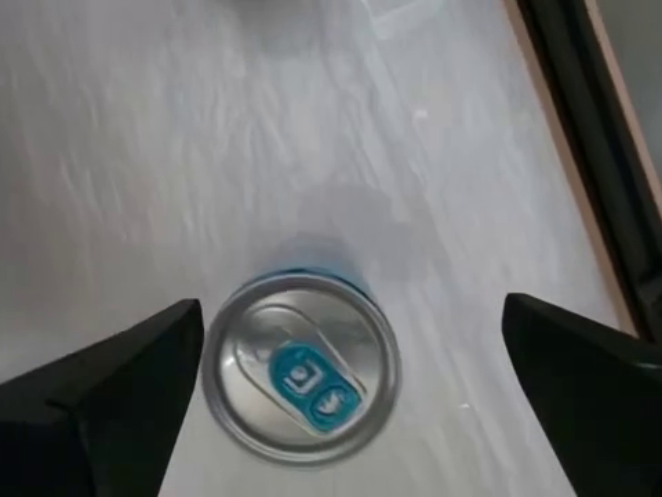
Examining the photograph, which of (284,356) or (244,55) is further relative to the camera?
(244,55)

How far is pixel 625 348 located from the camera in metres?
0.08

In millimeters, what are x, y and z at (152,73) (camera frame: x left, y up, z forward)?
(99, 97, 242)

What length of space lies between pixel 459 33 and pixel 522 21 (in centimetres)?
3.2

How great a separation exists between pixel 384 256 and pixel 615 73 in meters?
0.15

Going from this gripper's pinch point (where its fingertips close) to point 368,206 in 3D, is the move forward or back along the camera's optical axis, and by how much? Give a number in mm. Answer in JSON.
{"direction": "forward", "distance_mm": 141}

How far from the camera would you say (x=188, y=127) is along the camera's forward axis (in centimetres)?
24.5

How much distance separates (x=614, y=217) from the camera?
24.5 cm

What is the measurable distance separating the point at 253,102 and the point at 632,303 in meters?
0.23

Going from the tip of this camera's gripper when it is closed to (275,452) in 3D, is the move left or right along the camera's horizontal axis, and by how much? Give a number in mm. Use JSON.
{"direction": "left", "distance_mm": 19}

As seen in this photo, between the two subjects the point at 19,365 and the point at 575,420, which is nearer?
the point at 575,420

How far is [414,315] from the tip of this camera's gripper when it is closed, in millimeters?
154

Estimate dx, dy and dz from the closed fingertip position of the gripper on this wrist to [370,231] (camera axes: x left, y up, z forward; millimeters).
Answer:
(-17, 28, 142)

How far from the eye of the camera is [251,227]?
251 millimetres

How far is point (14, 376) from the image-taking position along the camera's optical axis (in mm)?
255

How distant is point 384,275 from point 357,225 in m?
0.03

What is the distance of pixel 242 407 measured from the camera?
0.12 m

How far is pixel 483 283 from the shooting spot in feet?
0.84

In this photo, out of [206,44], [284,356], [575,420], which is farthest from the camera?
[206,44]

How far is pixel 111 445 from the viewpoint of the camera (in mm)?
67

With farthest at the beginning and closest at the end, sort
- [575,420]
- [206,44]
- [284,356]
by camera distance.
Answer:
[206,44]
[284,356]
[575,420]

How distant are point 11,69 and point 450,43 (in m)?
0.24

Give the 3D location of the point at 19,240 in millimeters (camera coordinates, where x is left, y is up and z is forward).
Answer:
(181, 4, 249)

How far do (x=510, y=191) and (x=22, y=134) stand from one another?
277 mm

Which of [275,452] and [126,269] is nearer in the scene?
[275,452]

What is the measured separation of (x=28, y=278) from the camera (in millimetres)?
251

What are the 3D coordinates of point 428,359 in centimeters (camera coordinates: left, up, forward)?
(-5.5, -6.3, 25.8)
